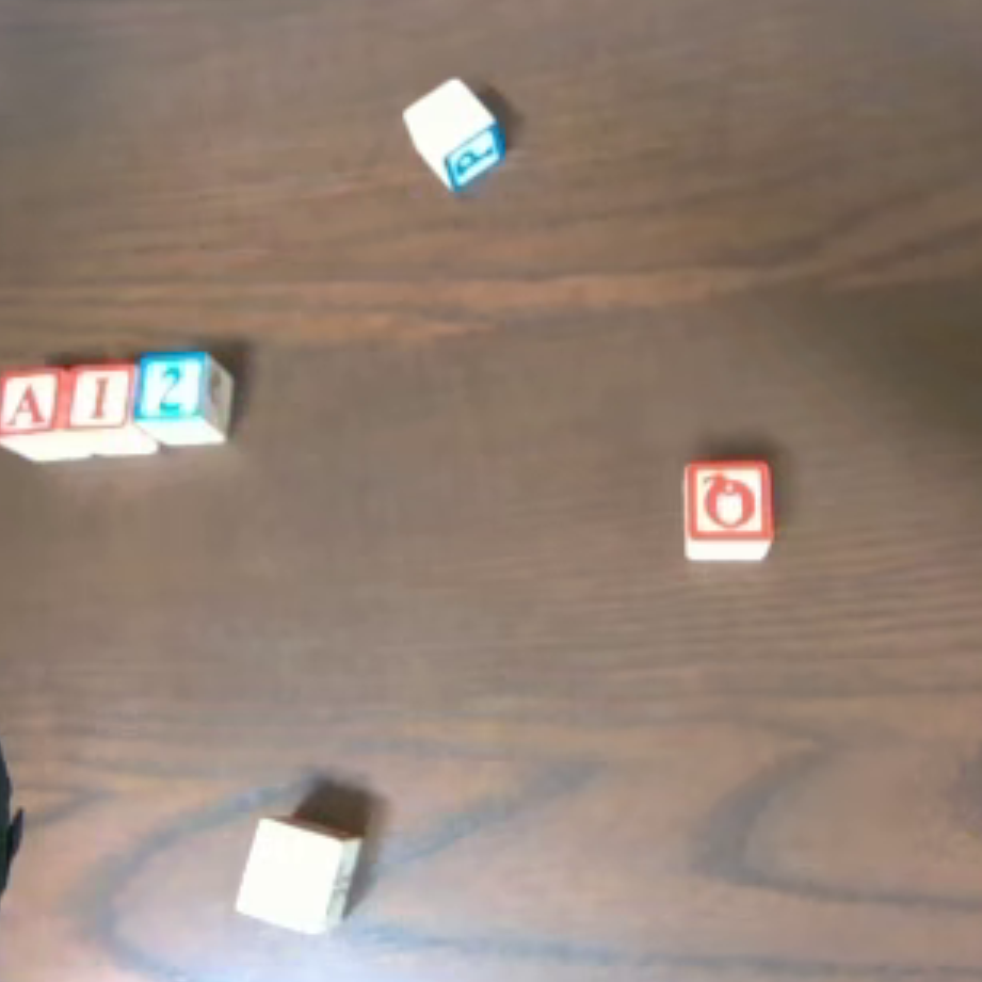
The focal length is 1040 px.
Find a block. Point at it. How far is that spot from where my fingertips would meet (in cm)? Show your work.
Where the fingertips would meet: at (493, 793), depth ≈ 9.5 cm
Block: at (452, 126), depth ≈ 45.1 cm
Ahead = object depth - fingertip depth = 45.1 - 9.5 = 35.6 cm
Right of the fingertips ≈ -1.9 cm
Down from the fingertips ≈ -15.9 cm
Distance = sqrt(ahead^2 + right^2 + down^2) = sqrt(35.6^2 + (-1.9)^2 + (-15.9)^2) = 39.0 cm
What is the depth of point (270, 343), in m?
0.462
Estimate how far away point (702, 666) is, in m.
0.387
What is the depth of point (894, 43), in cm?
46.3
